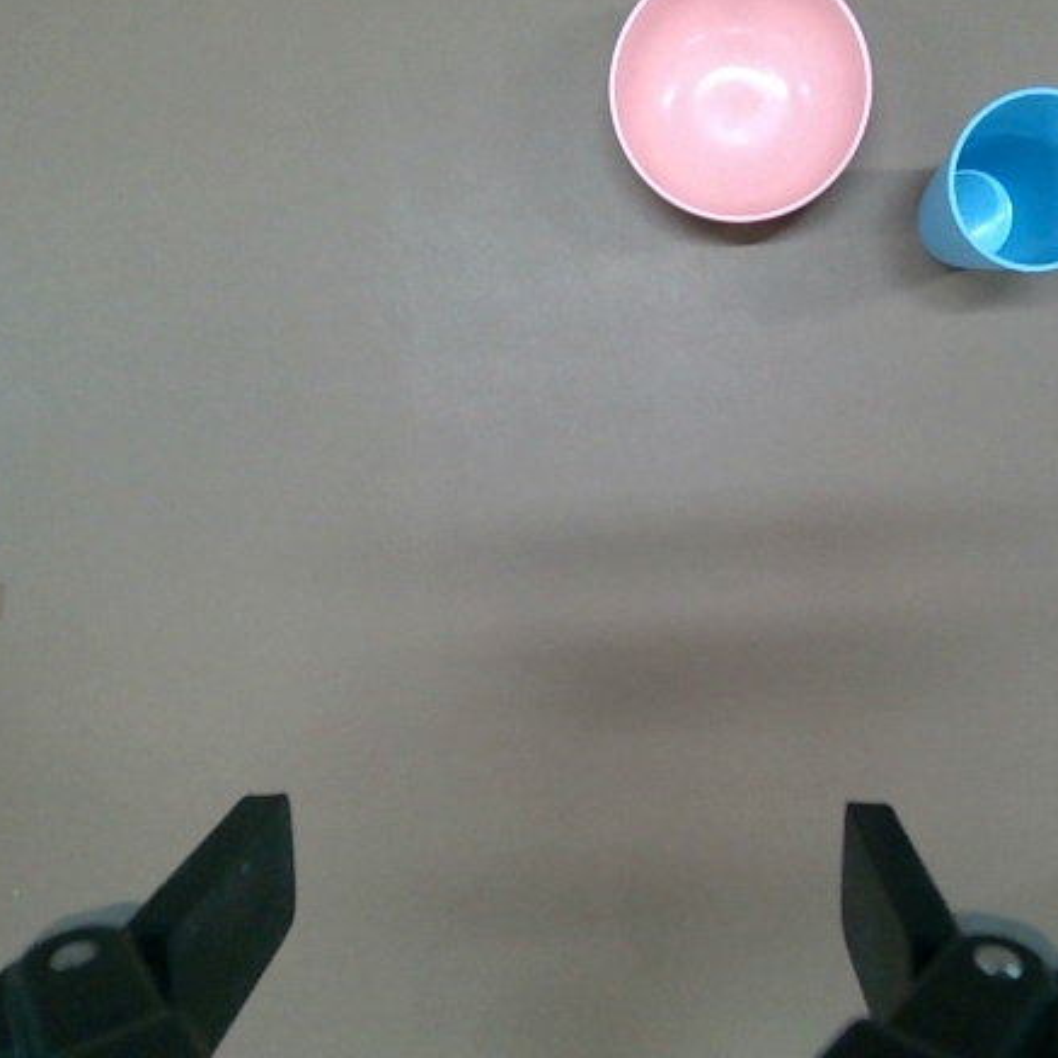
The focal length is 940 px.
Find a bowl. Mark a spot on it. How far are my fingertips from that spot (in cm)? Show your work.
Where the fingertips would meet: at (576, 821), depth: about 16.4 cm
Bowl: at (742, 76), depth: about 52.0 cm
Ahead = object depth - fingertip depth = 52.0 - 16.4 = 35.6 cm
Right of the fingertips: about 6.9 cm
Down from the fingertips: about -28.5 cm
Total distance = sqrt(ahead^2 + right^2 + down^2) = sqrt(35.6^2 + 6.9^2 + (-28.5)^2) = 46.1 cm
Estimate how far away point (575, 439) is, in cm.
55.7
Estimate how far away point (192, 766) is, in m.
0.584
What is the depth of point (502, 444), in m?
0.558
